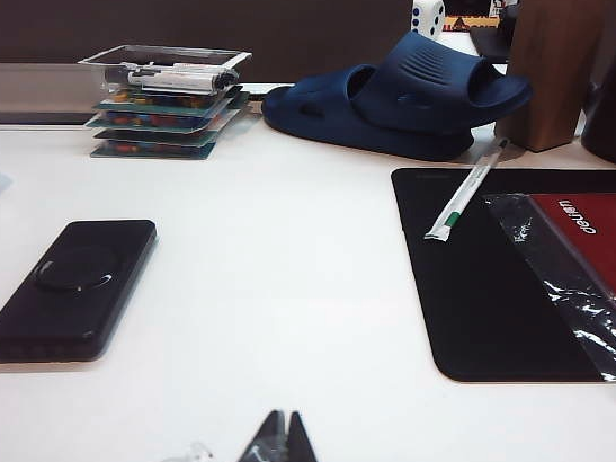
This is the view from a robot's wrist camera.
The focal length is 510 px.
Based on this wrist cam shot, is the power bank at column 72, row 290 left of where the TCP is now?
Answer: Yes
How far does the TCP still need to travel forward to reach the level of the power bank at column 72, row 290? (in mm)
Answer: Approximately 197 millimeters
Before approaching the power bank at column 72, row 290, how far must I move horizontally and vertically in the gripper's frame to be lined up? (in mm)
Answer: 163 millimeters left and 129 millimeters down
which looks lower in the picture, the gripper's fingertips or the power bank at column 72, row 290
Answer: The gripper's fingertips
